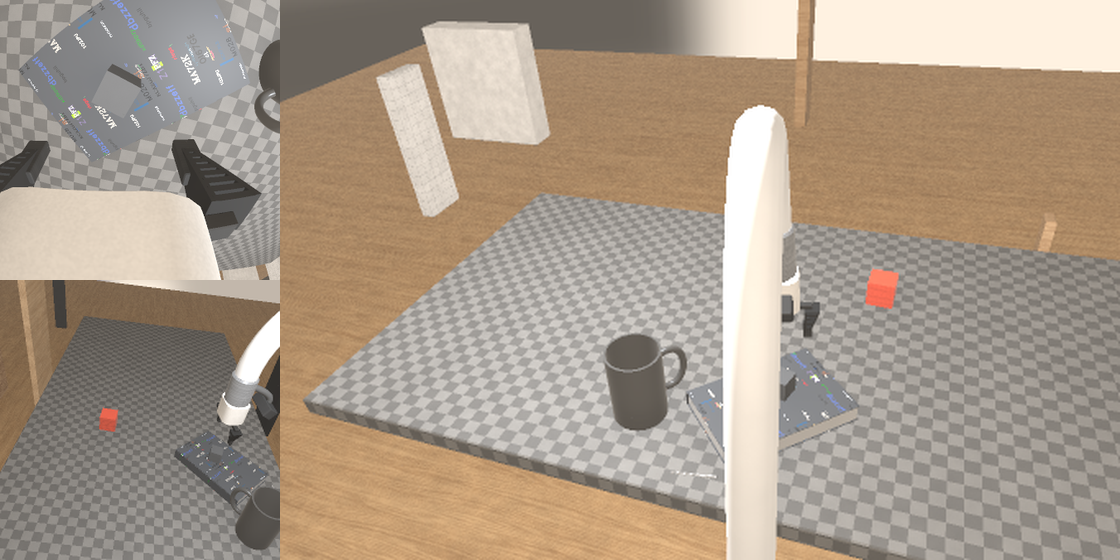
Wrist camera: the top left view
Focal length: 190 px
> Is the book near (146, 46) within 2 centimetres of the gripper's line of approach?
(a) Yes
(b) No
(b)
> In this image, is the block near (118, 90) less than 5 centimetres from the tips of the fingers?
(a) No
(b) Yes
(a)
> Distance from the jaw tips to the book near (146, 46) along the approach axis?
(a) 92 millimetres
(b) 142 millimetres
(a)
